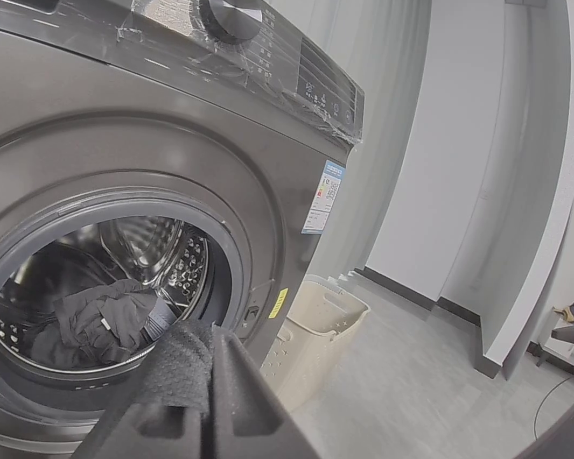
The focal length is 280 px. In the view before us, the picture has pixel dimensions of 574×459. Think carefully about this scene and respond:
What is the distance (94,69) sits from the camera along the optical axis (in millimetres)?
137

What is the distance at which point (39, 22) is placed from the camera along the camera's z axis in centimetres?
9.4

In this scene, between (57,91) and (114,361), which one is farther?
(114,361)

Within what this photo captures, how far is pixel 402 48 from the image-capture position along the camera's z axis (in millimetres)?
1757

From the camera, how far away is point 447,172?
2.232m

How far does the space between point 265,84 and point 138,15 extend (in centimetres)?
13.8

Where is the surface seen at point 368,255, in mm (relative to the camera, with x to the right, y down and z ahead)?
(732, 242, 2586)

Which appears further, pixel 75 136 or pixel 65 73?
pixel 75 136

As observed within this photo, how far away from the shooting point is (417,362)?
1.455 meters

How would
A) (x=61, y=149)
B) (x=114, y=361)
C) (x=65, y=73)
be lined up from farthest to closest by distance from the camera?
1. (x=114, y=361)
2. (x=61, y=149)
3. (x=65, y=73)

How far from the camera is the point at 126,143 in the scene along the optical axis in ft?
0.611

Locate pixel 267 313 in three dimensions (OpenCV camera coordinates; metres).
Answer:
(-0.027, 0.134, 0.448)

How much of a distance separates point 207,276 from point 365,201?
1.784 meters

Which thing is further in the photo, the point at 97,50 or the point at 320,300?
the point at 320,300

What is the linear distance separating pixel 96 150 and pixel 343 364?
131.8 centimetres

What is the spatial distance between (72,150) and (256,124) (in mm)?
177

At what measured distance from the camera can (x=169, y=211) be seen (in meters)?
0.237

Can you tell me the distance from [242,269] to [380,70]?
1.726 meters

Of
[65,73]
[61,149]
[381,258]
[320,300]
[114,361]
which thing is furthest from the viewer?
[381,258]

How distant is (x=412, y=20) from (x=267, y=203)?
93.18 inches

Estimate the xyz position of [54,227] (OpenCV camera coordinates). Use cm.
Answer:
(-17.2, 0.5, 16.2)

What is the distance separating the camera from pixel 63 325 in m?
0.366

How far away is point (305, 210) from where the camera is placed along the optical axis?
0.406m
